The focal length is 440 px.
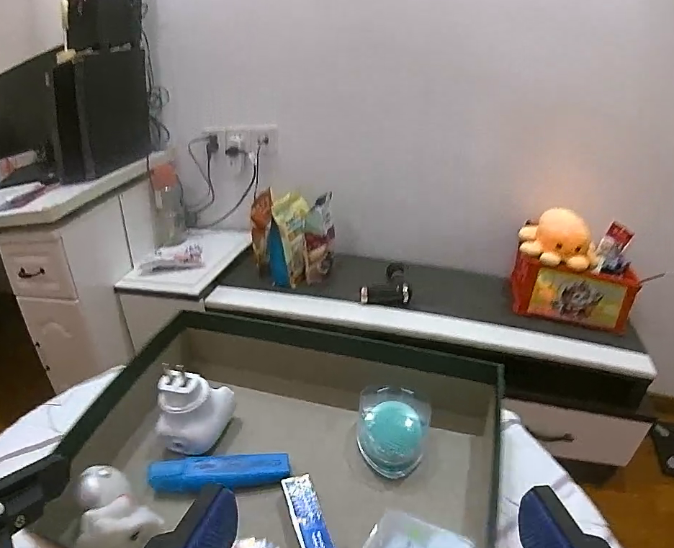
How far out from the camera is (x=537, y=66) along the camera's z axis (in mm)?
1009

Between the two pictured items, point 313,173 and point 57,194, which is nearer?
point 57,194

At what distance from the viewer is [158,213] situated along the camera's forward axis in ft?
4.350

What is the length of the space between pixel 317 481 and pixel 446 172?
1.069 metres

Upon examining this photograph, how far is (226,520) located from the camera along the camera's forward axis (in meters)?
0.098

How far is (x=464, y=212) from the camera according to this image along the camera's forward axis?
1.238 meters

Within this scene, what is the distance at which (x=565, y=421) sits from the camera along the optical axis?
97.5 cm

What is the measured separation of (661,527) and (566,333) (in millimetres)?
649

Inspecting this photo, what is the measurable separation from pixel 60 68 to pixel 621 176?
1.560 metres

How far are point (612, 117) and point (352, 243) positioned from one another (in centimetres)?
85.9

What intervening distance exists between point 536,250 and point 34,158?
1793mm

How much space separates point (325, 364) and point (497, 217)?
1008 mm

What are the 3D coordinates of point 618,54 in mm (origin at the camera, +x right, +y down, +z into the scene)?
(712, -647, 918)

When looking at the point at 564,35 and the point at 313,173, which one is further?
the point at 313,173

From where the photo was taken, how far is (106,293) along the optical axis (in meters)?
1.145

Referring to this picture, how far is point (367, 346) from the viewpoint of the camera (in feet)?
1.132

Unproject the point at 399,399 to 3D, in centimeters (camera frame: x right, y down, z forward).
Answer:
(4.5, 9.0, 31.0)

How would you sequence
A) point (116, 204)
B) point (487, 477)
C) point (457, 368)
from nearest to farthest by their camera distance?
1. point (487, 477)
2. point (457, 368)
3. point (116, 204)

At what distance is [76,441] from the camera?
0.832 ft

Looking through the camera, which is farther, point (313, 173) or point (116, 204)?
point (313, 173)

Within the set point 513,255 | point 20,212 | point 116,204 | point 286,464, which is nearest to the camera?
point 286,464

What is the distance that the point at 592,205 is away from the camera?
1.117 meters

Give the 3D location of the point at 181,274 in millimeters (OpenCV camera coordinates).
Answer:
(-430, -14, 1192)
